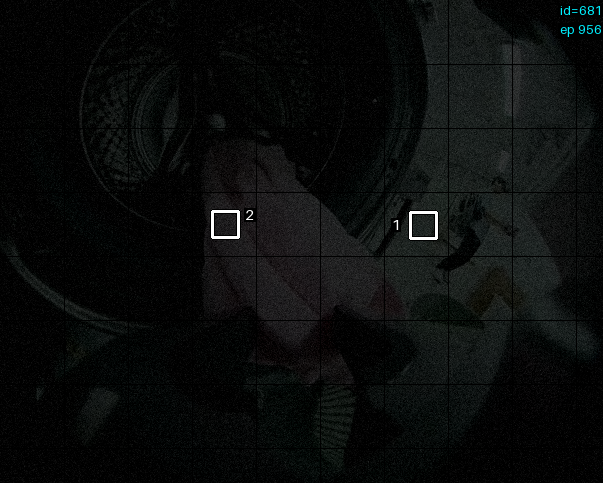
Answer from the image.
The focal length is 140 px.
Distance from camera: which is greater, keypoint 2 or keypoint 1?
My answer is keypoint 1.
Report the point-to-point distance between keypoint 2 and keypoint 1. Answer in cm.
It comes to 303.9cm.
